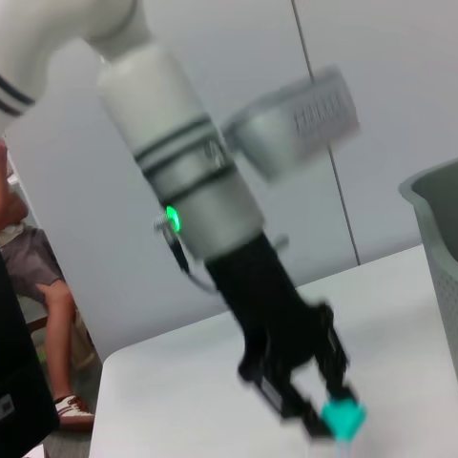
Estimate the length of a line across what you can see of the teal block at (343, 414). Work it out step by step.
Physical span ≈ 2.7 cm
Endpoints: (332, 431), (353, 400)
Span in the image = √((353 - 332)² + (431 - 400)²) = 37 px
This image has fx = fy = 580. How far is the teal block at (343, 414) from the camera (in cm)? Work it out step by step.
Distance from the camera = focal length × physical span / span in the image = 580 × 2.7 / 37 = 42.3 cm
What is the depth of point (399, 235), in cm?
80.4
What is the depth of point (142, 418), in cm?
62.7
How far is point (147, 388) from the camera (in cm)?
67.7
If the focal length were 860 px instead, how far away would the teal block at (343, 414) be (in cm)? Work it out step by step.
Distance from the camera = focal length × physical span / span in the image = 860 × 2.7 / 37 = 62.8 cm
